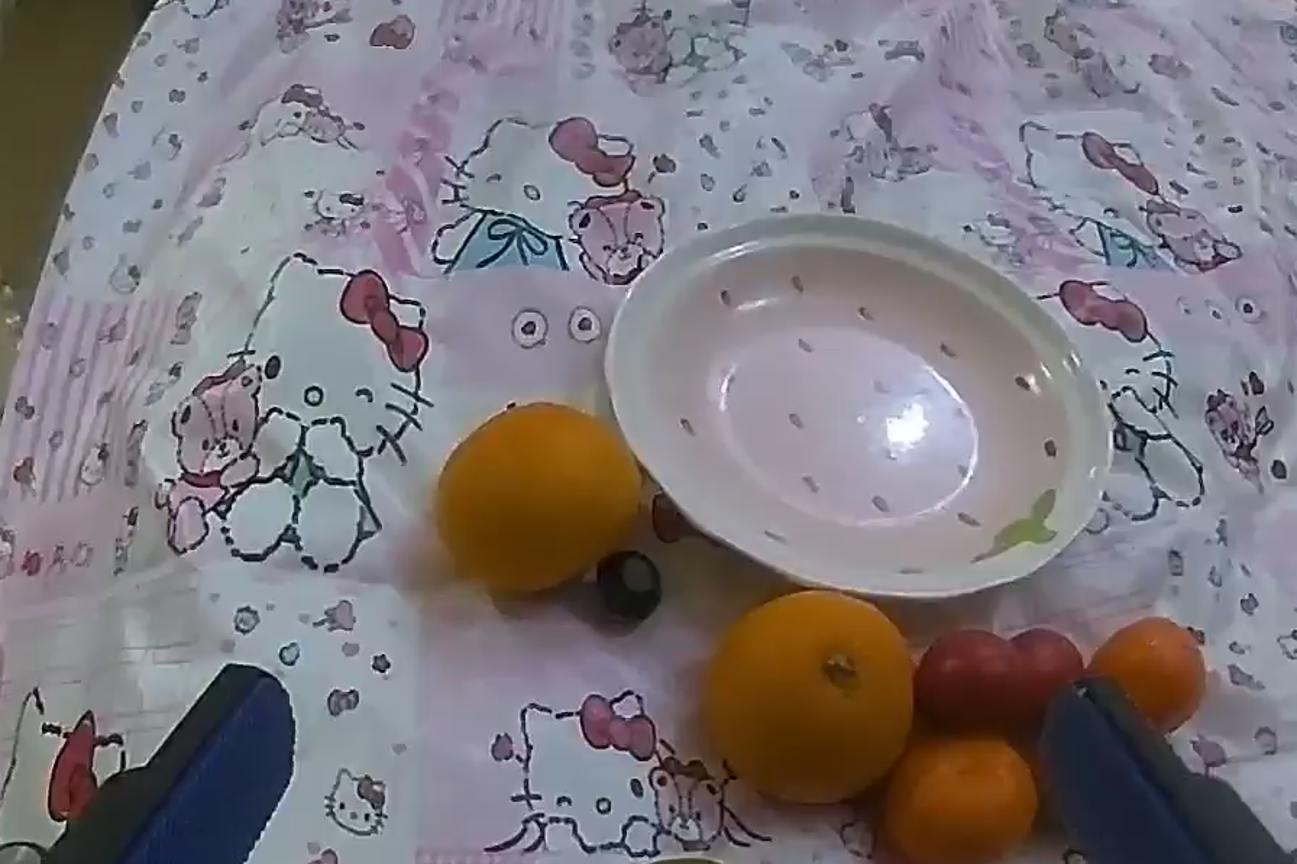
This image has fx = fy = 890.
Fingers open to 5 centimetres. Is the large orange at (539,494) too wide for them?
Yes
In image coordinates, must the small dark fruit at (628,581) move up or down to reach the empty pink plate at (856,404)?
up
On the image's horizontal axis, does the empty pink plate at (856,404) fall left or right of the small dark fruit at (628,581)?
right
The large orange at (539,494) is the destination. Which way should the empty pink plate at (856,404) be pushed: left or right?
left
